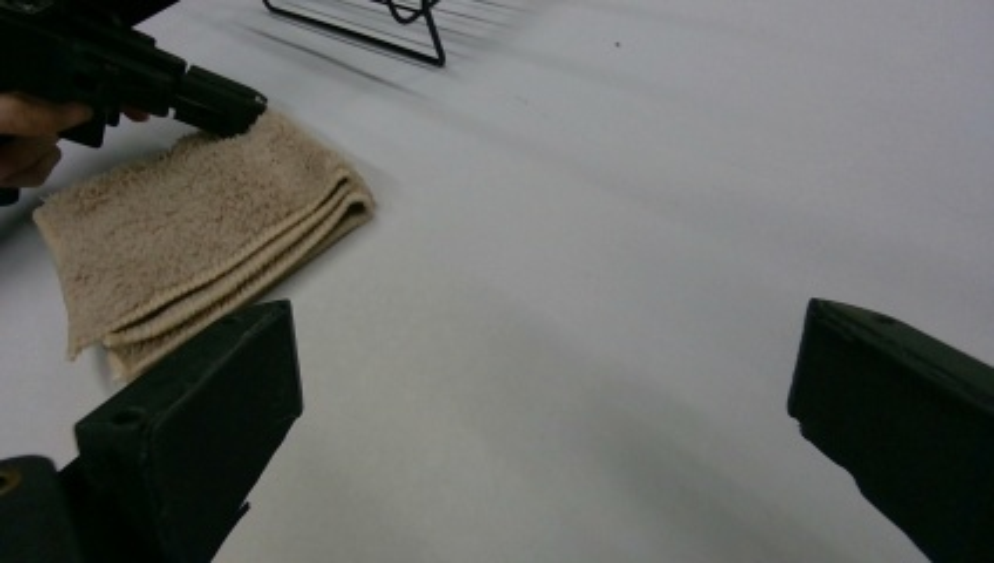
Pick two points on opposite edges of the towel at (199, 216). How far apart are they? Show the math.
Physical size ≈ 12.4 cm
Opposite edges: (67, 304), (314, 141)
Apparent size = √((314 - 67)² + (304 - 141)²) = 296 px
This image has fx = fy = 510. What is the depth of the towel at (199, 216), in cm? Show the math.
Depth = focal length × physical size / apparent size = 510 × 12.4 / 296 = 21.4 cm
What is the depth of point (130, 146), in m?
0.312
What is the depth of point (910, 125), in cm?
20.0
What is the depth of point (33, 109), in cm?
22.6
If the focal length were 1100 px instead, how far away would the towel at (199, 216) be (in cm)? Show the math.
Depth = focal length × physical size / apparent size = 1100 × 12.4 / 296 = 46.1 cm
